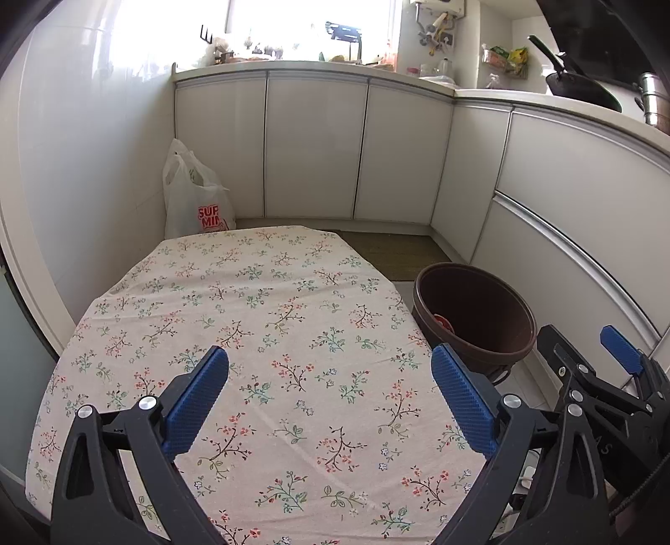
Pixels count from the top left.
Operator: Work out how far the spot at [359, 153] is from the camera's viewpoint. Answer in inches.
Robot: 39.4 inches
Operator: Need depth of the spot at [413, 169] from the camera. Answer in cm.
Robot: 106.1 centimetres
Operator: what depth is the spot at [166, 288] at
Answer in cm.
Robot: 42.1 centimetres
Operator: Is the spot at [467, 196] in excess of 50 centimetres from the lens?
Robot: yes
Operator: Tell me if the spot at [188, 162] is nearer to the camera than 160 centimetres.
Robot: yes
